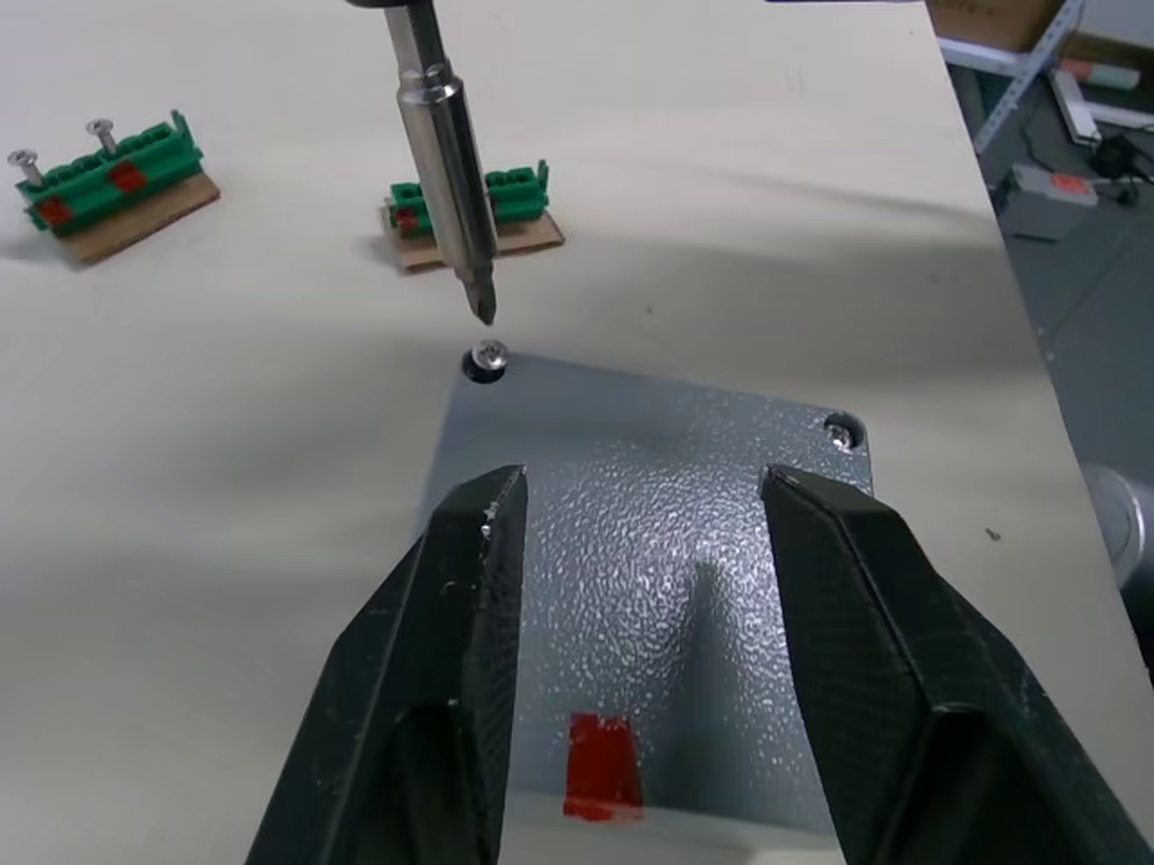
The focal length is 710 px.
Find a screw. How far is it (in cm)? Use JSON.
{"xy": [22, 157], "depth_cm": 18.4}
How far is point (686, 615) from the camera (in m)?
0.103
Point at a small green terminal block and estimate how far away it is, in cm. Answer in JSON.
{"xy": [98, 184], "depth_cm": 19.4}
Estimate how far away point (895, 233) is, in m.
0.256
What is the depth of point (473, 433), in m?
0.115
